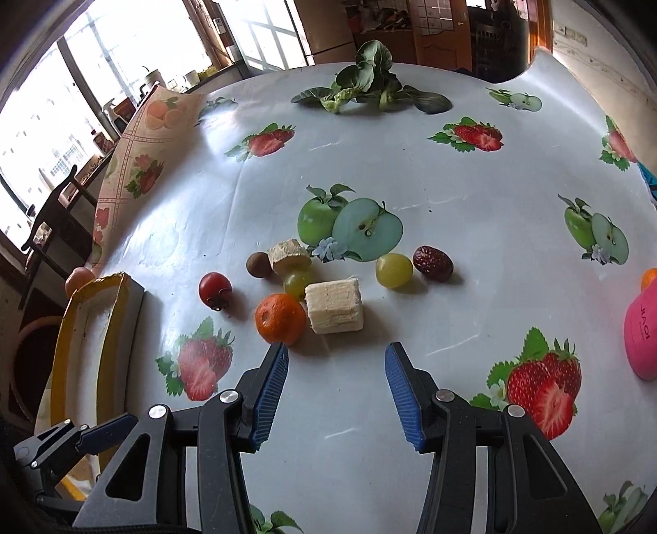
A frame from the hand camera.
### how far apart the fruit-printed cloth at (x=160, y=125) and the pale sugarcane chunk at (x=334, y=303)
0.502 metres.

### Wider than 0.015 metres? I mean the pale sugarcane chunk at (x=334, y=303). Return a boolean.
True

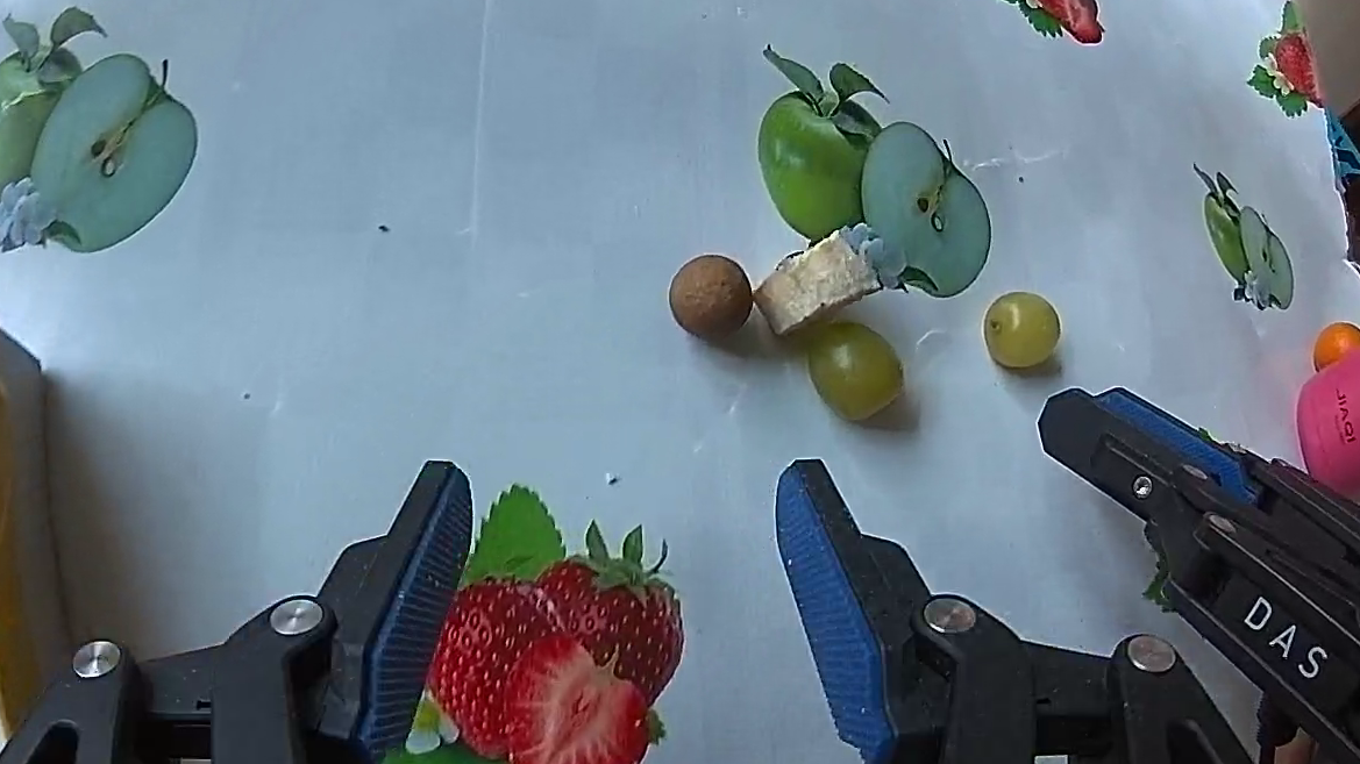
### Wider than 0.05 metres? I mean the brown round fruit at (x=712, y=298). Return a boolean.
False

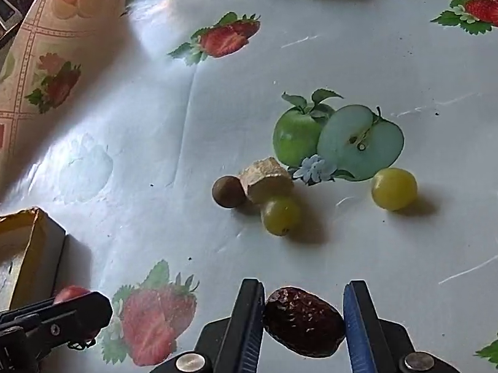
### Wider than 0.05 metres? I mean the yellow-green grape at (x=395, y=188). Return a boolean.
False

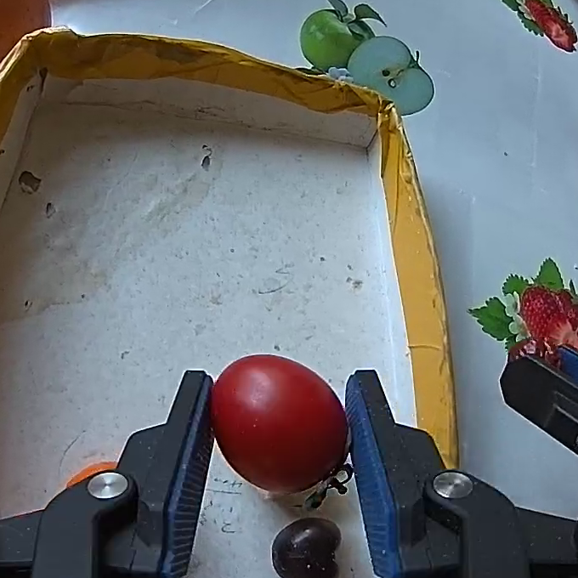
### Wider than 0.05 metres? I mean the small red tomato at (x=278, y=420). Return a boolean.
False

